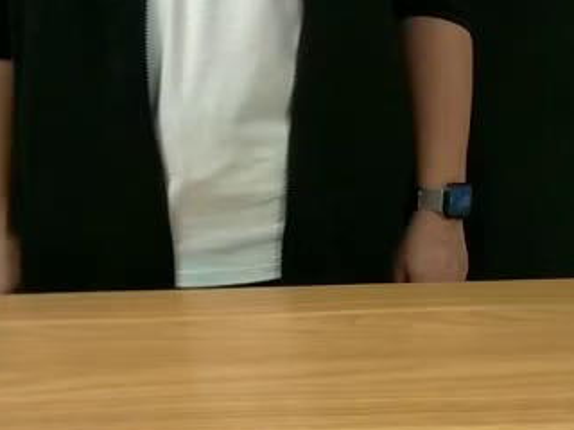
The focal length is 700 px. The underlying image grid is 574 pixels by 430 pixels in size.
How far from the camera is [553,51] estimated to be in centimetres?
81.4

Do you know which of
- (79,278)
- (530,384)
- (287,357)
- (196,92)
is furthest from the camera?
(79,278)

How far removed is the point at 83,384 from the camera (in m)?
0.50

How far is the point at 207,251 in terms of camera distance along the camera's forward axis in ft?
2.23

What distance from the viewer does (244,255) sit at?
2.237 ft

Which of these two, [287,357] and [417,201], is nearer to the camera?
[287,357]

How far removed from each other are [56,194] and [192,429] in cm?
31.9

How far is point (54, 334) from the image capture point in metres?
0.58

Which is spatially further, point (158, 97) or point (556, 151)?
point (556, 151)

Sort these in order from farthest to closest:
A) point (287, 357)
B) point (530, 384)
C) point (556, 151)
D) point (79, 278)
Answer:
point (556, 151)
point (79, 278)
point (287, 357)
point (530, 384)

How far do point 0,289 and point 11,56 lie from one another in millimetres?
229

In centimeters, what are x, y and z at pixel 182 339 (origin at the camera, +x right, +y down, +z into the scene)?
(-8.2, 10.0, 55.4)

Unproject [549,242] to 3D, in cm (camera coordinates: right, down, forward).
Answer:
(33.8, 3.6, 87.1)

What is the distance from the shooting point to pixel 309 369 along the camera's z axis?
0.49 meters

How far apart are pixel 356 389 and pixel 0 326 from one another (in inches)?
12.66

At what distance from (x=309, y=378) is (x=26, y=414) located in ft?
0.63

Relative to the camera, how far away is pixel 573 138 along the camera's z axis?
839 millimetres

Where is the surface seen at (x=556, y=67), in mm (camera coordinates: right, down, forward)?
(319, -174, 818)

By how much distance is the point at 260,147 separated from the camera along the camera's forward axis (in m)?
0.65

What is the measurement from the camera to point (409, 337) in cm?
52.7

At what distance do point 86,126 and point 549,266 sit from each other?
58.6 centimetres

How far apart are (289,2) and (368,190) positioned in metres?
0.18

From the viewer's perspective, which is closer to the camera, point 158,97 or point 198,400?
point 198,400
